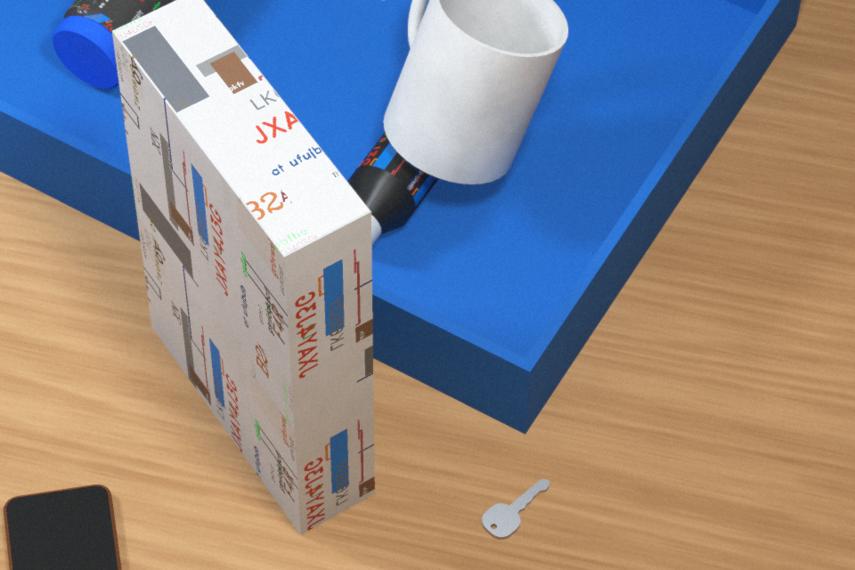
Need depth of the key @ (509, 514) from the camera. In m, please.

~1.71 m

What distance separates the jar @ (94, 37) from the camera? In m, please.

~1.85 m

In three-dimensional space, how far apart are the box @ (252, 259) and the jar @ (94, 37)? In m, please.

~0.40 m

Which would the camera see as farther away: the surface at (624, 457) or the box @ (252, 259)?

The surface at (624, 457)

